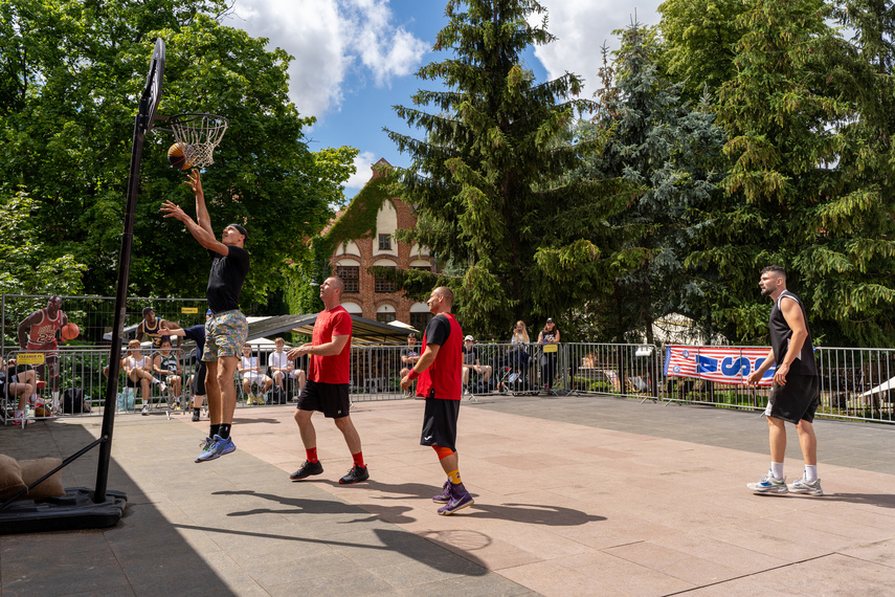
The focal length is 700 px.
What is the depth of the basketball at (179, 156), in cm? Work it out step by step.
Edges: (175, 142), (185, 169)
Real size ≈ 27.1 cm
Size in pixels = √((185 - 175)² + (169 - 142)²) = 29 px
Depth = focal length × real size / size in pixels = 700 × 27.1 / 29 = 654.1 cm
